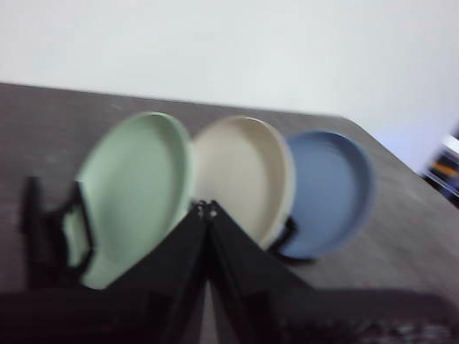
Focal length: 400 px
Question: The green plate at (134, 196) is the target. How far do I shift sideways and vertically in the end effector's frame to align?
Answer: Left: 0.084 m; down: 0.159 m.

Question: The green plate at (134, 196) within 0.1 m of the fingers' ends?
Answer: No.

